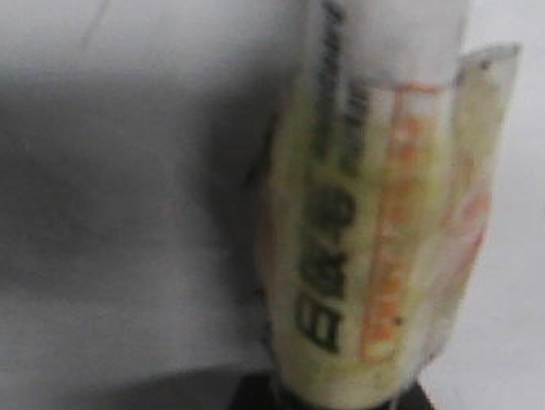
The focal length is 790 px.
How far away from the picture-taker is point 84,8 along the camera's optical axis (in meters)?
0.093

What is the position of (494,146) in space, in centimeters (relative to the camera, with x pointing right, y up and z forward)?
(2.7, 0.7, 9.7)

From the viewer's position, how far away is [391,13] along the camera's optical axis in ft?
0.228

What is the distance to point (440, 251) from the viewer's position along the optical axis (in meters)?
0.084

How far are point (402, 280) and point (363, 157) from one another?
0.014 meters

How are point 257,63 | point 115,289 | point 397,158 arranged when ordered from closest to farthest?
point 397,158 → point 257,63 → point 115,289

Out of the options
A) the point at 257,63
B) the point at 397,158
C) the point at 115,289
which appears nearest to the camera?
the point at 397,158

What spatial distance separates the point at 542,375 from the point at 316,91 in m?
0.072

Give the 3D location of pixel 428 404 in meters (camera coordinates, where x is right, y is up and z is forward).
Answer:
(0.020, -0.026, 0.103)

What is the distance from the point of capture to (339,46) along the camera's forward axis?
0.235ft

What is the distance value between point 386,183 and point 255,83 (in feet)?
0.094

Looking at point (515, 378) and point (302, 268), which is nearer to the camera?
point (302, 268)

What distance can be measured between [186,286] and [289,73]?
1.45 inches

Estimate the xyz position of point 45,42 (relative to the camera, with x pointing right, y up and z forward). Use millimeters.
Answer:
(-26, 19, 95)

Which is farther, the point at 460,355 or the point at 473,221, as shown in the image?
the point at 460,355

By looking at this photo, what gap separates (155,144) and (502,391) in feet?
0.223

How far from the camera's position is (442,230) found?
0.081 metres

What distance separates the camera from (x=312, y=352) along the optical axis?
0.278 feet

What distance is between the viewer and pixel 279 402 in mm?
99

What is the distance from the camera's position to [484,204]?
98mm

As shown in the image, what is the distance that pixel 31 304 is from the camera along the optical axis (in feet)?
0.388
